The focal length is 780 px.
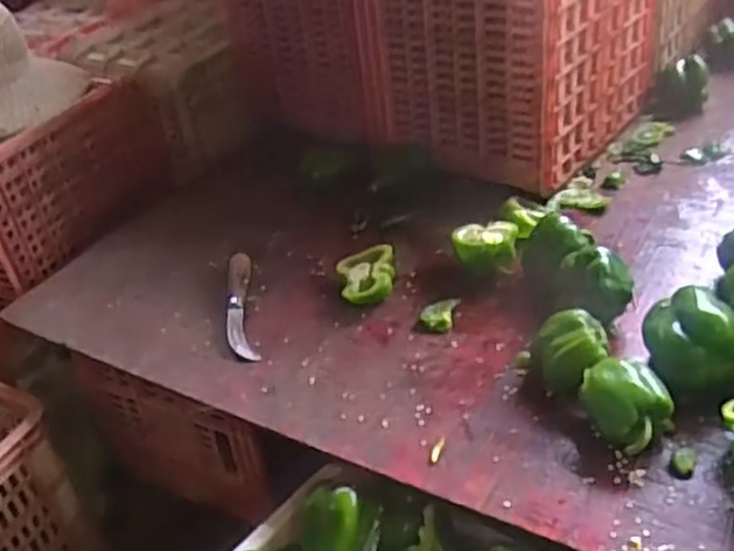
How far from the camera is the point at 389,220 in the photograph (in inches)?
43.10

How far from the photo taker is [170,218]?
1.20 m

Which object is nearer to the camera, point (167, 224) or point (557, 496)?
point (557, 496)

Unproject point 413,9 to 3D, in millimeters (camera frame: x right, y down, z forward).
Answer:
(66, -374, 1097)

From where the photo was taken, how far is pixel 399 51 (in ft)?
3.73

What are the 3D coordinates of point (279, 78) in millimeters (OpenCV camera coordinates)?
(-153, -343, 1360)

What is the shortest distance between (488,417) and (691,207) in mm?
486

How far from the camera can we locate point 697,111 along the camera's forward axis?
4.151 ft

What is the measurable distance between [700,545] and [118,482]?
810mm

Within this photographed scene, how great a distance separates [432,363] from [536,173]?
36.8cm

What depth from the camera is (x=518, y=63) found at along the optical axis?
101.8 centimetres

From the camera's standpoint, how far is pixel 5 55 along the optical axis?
3.993 feet

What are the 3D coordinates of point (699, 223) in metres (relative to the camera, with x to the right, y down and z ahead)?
(0.431, -0.067, 1.010)

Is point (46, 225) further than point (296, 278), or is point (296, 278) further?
point (46, 225)

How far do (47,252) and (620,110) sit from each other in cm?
92.6

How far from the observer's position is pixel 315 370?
0.85 m

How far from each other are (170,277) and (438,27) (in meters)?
0.50

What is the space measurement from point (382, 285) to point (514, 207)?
0.23 meters

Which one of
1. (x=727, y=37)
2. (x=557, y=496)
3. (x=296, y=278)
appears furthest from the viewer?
(x=727, y=37)

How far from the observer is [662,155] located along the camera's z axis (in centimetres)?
116.4

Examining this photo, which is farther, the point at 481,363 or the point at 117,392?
the point at 117,392

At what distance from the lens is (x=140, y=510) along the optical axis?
3.665ft

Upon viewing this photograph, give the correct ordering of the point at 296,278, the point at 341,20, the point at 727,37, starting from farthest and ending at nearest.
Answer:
the point at 727,37, the point at 341,20, the point at 296,278
